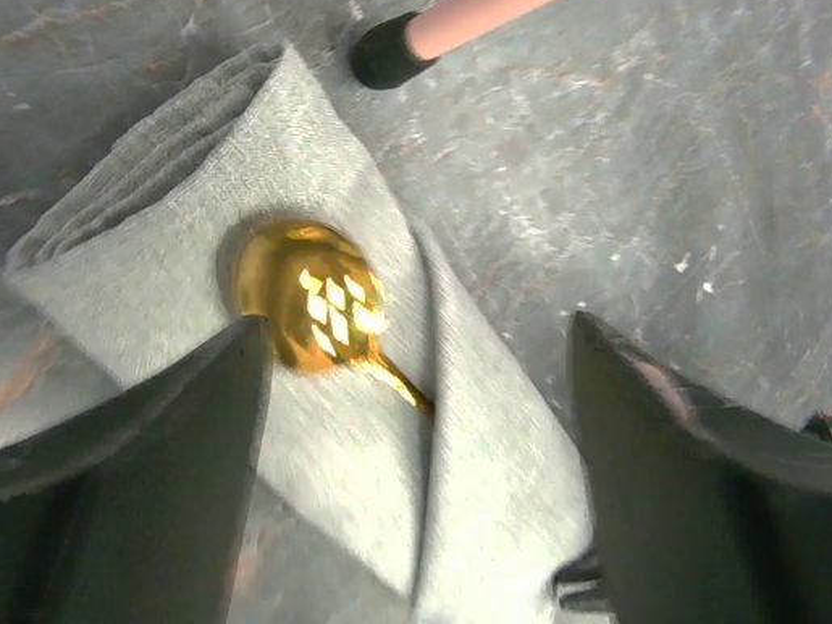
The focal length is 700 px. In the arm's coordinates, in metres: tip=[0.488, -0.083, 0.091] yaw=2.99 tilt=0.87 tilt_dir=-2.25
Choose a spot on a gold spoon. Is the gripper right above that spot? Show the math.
Gold spoon: at (306, 283)
Going straight down, the gripper lands at: (320, 279)
Gap right in the image ≈ -0.005 m
Gap up in the image ≈ -0.001 m
Image right, in the arm's axes = (cos(yaw), sin(yaw)) = (cos(2.99), sin(2.99)) = (-0.989, 0.151)
Image up, in the arm's axes = (-sin(yaw), cos(yaw)) = (-0.151, -0.989)
Move = gap right × image right + gap up × image up = -0.005 × (-0.989, 0.151) + (-0.001) × (-0.151, -0.989) = (0.005, 0.000) m
Target = tip + move = (0.488, -0.083) + (0.005, 0.000) = (0.493, -0.083) m
Length of the move = √(0.005² + 0.000²) = 0.005 m
Lined up (within 0.02 m)? 0.005 < 0.02, so yes
